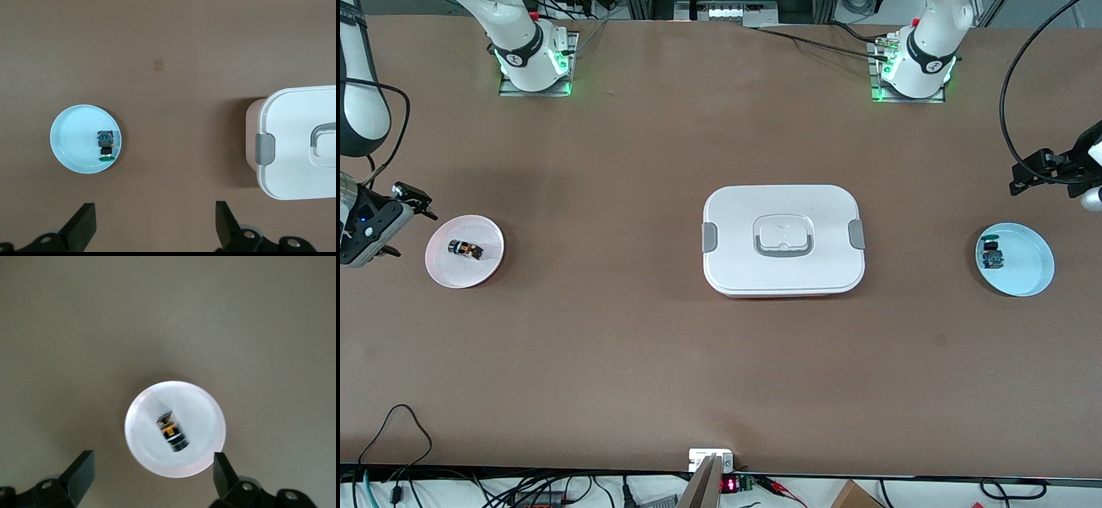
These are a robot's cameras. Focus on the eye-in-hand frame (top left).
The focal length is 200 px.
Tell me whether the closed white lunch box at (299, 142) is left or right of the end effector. right
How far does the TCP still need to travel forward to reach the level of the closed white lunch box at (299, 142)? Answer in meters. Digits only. 0.245
